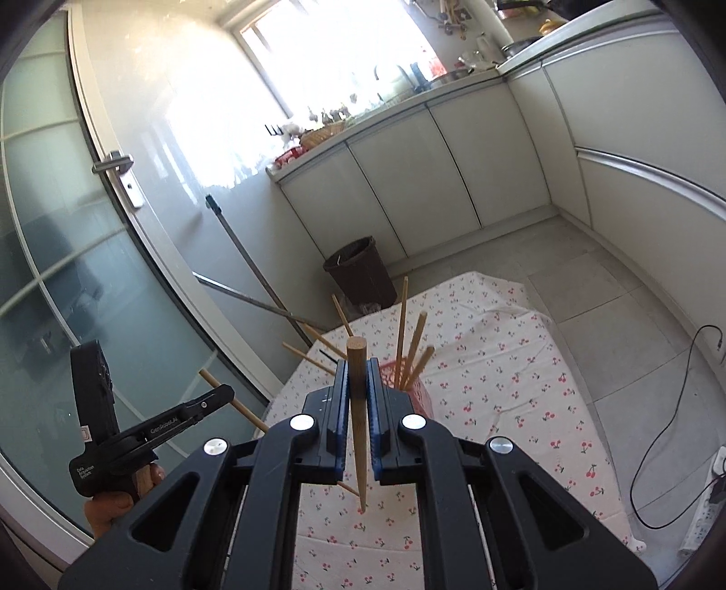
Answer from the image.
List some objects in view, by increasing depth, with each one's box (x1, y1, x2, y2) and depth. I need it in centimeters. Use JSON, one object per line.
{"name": "brown trash can", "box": [323, 236, 397, 312], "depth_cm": 114.9}
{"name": "wicker basket", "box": [300, 121, 345, 150], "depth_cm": 123.8}

